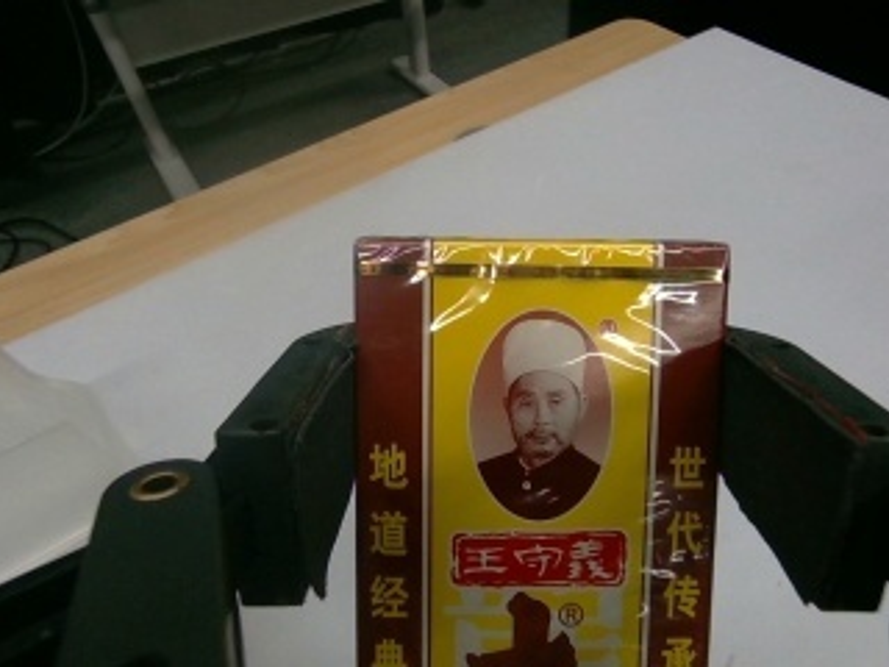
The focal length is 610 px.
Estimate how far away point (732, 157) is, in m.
0.401
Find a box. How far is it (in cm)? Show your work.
Location: (540, 343)
Opposite edges: (359, 453), (715, 453)
Size in the image = 715 - 359 = 356 px
Physical size ~ 5.4 cm
Distance = focal length * physical size / size in the image = 610 * 5.4 / 356 = 9.3 cm
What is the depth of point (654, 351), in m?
0.090
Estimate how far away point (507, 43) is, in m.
1.951
